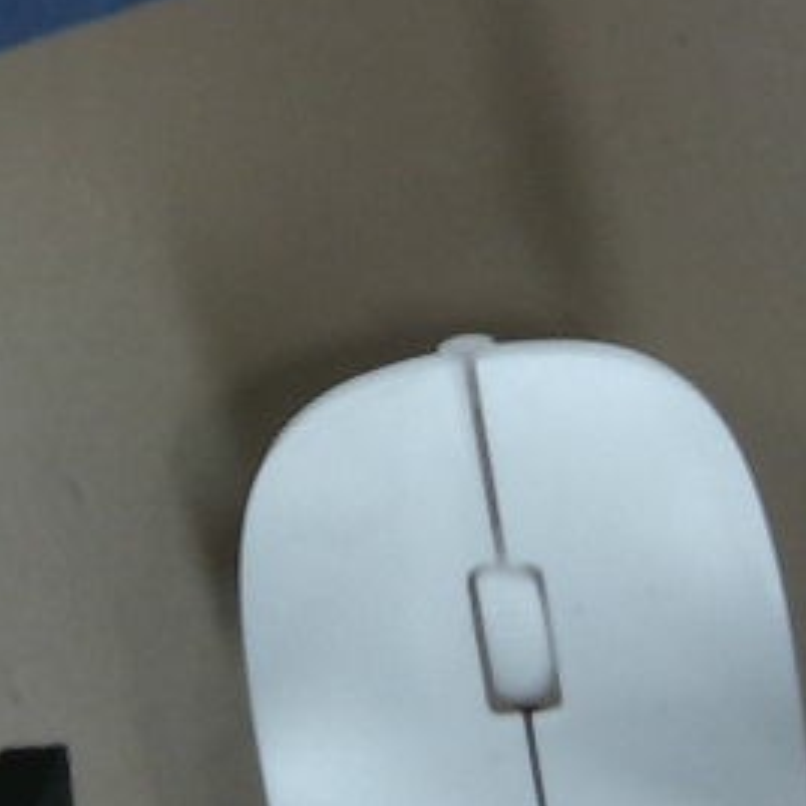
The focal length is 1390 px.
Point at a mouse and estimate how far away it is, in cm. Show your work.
Location: (521, 672)
Edge pixels: (252, 700), (793, 646)
Apparent size = sqrt((793 - 252)**2 + (700 - 646)**2) = 544 px
Real size ~ 5.7 cm
Distance from the camera = focal length * real size / apparent size = 1390 * 5.7 / 544 = 14.6 cm
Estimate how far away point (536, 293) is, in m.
0.154
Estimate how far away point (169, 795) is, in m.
0.172
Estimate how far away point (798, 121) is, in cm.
14.9
